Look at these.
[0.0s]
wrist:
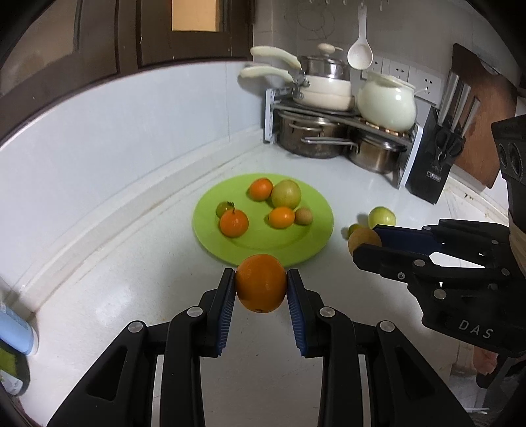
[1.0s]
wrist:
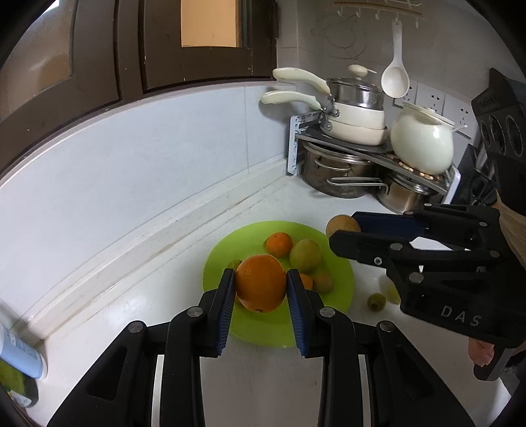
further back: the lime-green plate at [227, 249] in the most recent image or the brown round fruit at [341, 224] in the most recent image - The lime-green plate.
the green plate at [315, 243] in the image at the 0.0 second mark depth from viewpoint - 27 cm.
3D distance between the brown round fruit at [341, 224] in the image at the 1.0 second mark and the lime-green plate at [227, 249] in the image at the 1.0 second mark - 22 cm.
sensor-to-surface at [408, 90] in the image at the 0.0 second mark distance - 28 cm.
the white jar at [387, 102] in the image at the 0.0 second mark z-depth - 31 cm.
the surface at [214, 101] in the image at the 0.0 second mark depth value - 37 cm.
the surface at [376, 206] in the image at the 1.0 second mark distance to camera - 43 cm.
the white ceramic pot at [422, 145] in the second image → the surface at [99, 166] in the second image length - 52 cm.
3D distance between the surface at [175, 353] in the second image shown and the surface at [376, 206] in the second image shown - 50 cm.
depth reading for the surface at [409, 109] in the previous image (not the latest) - 30 cm.
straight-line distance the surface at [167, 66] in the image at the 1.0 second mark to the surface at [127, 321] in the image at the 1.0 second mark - 42 cm.
